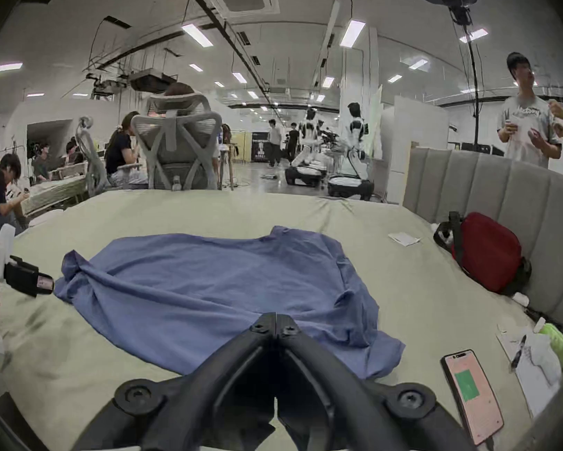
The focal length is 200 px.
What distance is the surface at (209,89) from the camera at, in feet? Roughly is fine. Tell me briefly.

20 feet, roughly.

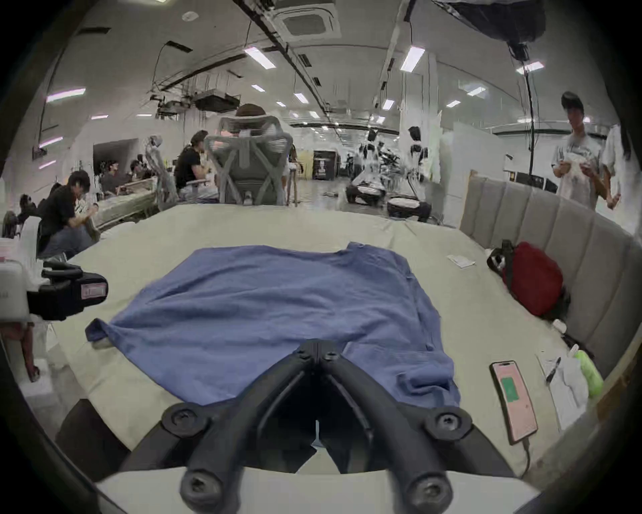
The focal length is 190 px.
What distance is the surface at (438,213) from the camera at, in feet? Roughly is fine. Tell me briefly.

9 feet, roughly.

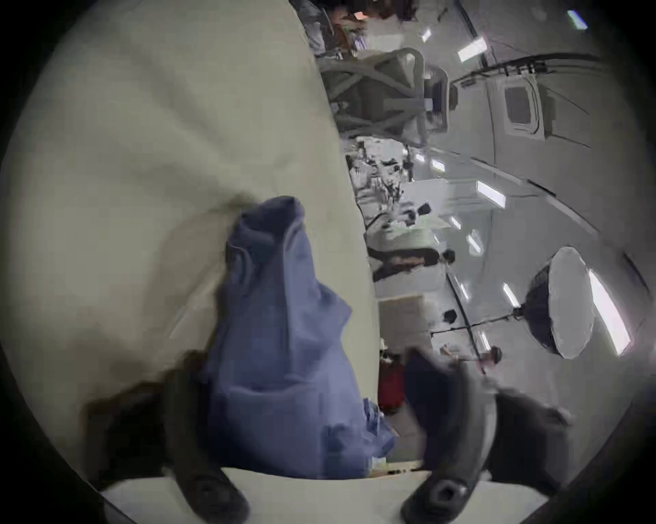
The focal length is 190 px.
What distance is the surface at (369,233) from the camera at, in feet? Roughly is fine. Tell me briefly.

11 feet, roughly.

